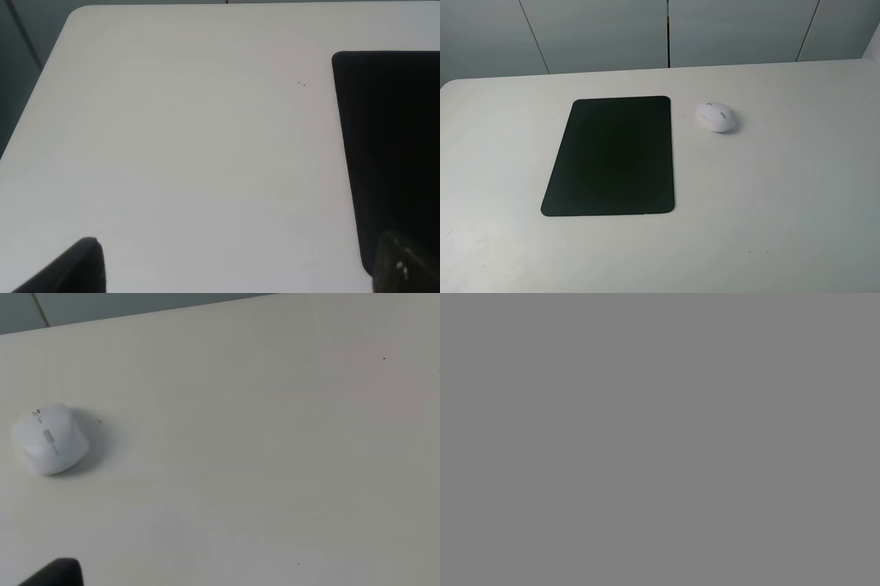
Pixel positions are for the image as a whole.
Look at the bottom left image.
[request] State the lateral offset of the mouse at (51, 439) with respect to the gripper tips.
[reply] left 20.0 centimetres
[request] find the forward offset of the mouse at (51, 439) from the fingertips along the gripper's pointing direction
[reply] 34.1 centimetres
